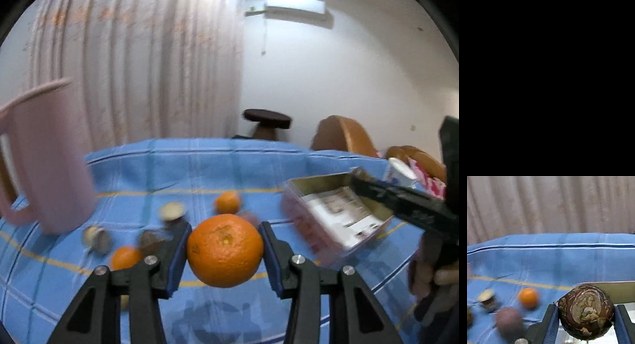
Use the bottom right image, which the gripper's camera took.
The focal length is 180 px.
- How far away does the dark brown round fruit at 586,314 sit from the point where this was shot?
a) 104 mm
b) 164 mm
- a
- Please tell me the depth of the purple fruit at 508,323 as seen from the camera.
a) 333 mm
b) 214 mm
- b
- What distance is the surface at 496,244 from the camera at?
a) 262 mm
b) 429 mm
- b
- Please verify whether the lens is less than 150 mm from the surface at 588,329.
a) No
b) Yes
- b
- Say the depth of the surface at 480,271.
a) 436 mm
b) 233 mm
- a
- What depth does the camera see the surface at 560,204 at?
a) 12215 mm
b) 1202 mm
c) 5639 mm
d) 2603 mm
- b
